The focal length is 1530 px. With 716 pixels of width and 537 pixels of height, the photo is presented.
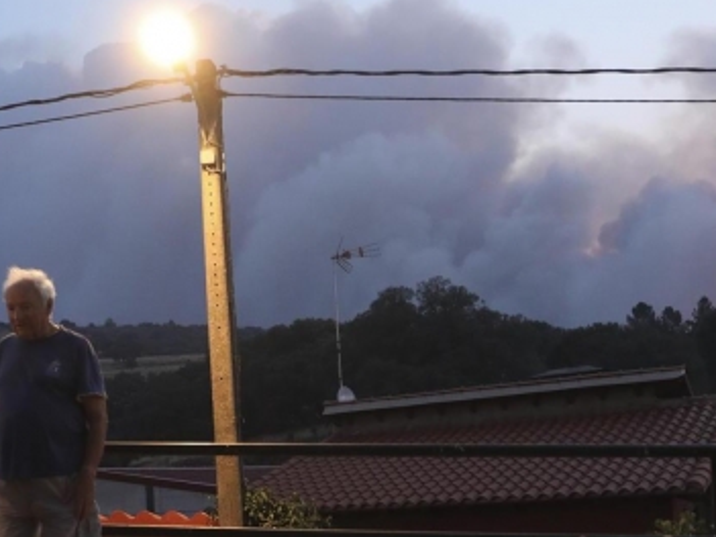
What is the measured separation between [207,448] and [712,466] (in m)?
1.92

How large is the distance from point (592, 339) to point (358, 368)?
14435mm

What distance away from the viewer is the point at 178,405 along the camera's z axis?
3397 cm

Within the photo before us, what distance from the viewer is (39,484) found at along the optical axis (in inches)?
210

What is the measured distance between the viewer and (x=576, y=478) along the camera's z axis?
27.7m

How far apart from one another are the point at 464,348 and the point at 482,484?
3159 centimetres

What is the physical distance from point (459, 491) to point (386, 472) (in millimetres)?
2304

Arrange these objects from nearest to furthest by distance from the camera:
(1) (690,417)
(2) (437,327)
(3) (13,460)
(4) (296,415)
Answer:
(3) (13,460) → (1) (690,417) → (4) (296,415) → (2) (437,327)

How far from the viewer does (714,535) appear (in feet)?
18.9

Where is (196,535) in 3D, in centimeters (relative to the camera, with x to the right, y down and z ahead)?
(-62, 104, 589)

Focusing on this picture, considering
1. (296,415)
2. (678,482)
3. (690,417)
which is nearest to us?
(678,482)

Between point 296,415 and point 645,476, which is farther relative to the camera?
point 296,415

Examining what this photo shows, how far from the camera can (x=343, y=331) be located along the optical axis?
59161mm

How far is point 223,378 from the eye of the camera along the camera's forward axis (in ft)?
50.2

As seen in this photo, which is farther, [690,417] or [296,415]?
[296,415]

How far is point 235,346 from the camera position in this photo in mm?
15612

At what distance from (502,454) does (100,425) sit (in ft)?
4.76

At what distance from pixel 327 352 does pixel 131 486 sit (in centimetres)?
2173

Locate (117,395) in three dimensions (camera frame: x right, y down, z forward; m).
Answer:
(-5.37, 2.83, 33.81)

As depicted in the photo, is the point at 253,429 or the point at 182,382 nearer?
the point at 182,382

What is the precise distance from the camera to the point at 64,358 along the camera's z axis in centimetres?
535

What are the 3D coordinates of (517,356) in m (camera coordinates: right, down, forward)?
(6.19, 3.45, 61.07)

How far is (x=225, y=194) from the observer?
52.3 ft
